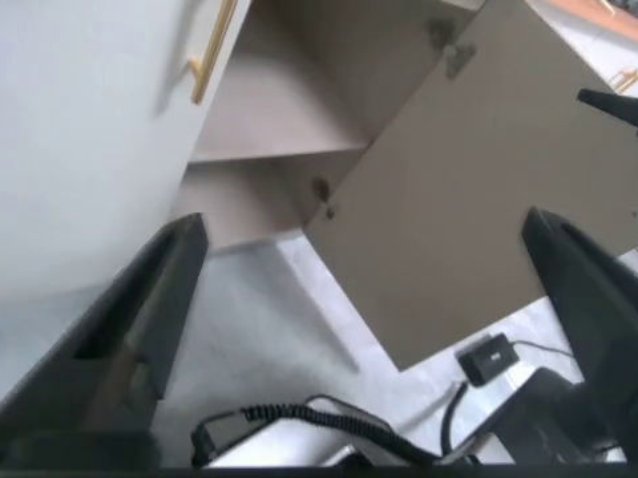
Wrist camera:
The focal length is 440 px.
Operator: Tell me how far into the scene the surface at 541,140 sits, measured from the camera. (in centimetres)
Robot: About 63.3 centimetres from the camera.
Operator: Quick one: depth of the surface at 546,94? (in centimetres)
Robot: Estimated at 60.8 centimetres.
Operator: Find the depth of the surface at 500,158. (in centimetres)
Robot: Close to 68.1 centimetres.
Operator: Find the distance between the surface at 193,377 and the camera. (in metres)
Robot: Approximately 0.853 metres.
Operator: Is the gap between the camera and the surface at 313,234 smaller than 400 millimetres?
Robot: no
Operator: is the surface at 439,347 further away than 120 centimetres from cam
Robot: no
